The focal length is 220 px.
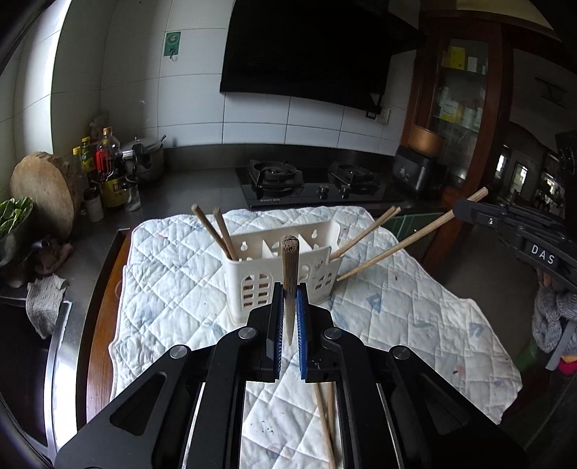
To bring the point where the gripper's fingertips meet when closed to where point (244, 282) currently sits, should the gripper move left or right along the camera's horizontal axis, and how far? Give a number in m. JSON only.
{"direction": "left", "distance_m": 0.061}

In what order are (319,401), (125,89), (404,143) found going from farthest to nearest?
(404,143) → (125,89) → (319,401)

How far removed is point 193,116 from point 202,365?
1.095 m

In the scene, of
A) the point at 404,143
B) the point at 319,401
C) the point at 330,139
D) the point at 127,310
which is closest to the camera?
the point at 319,401

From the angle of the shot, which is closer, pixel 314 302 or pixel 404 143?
pixel 314 302

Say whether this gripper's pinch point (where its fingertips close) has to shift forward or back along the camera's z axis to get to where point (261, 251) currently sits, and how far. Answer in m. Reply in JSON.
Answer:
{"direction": "forward", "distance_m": 0.211}

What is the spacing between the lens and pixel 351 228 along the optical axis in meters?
0.648

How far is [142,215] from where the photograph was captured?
1.985ft

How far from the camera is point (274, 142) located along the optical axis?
1096 mm

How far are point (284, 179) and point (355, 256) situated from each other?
484mm

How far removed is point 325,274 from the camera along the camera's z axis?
356mm

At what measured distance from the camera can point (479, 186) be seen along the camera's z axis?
0.871 metres

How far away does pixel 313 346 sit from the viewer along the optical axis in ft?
0.229

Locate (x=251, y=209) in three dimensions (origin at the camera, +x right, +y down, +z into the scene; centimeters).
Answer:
(-13.1, -7.9, 72.5)

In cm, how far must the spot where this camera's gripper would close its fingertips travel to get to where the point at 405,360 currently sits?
8.4

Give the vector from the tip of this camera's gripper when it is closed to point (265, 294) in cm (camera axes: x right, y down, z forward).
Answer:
(-3.6, 5.5, 18.5)

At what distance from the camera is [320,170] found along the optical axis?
1182 millimetres

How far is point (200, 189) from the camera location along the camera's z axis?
31.67 inches

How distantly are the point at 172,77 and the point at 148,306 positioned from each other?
0.971 meters

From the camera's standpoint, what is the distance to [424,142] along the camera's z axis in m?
0.948

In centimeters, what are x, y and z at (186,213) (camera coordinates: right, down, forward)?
(-33.3, -6.4, 65.3)

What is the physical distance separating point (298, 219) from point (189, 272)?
345 millimetres

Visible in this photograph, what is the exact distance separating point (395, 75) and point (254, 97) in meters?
0.921

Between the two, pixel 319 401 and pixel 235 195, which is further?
pixel 235 195

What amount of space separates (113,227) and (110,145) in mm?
284

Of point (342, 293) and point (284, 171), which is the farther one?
point (284, 171)

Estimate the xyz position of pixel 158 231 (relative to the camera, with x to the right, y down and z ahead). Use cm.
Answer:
(-34.9, -0.4, 51.3)
